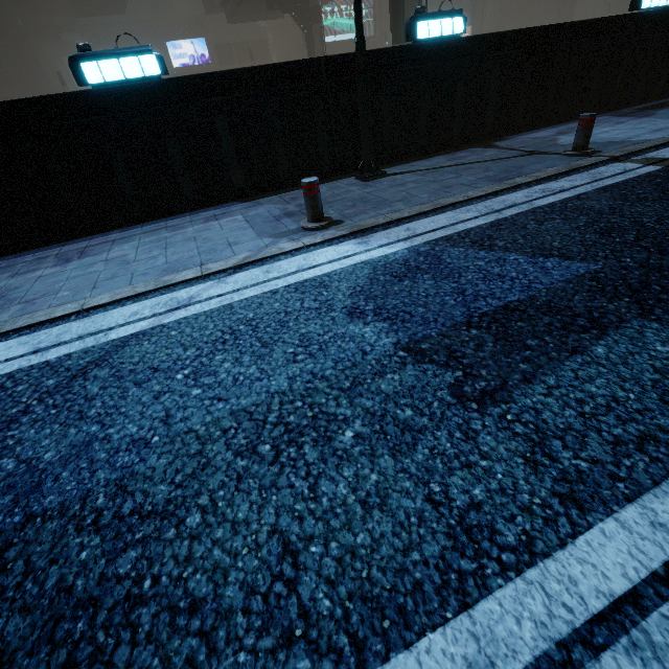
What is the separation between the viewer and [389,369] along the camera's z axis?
2.16 meters

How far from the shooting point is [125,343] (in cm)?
286

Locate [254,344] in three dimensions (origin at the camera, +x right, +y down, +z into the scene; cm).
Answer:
(-62, 8, 259)

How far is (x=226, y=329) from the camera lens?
2.82m

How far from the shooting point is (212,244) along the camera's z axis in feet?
15.3

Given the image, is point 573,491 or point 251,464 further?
point 251,464

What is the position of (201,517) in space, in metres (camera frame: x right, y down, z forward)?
(-0.61, 0.85, 1.54)

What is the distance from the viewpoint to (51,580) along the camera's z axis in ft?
4.63

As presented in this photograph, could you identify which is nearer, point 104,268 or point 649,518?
point 649,518

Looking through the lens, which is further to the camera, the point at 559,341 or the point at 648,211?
the point at 648,211

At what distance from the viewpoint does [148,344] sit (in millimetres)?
2795

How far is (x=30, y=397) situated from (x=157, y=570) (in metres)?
1.88

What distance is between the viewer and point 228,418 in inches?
79.1

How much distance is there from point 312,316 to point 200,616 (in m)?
2.00

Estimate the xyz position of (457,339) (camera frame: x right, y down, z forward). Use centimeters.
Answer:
(85, 3, 231)

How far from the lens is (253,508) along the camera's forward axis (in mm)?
1544

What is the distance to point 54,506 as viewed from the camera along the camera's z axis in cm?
169

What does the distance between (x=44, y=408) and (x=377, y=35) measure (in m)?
77.8

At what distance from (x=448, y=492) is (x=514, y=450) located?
405 mm

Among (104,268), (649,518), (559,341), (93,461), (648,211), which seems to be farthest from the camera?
(104,268)

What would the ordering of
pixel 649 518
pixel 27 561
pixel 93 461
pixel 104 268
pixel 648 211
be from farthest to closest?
pixel 104 268 → pixel 648 211 → pixel 93 461 → pixel 27 561 → pixel 649 518

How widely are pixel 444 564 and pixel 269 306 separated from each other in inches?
91.4

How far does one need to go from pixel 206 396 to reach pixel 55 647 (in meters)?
1.23
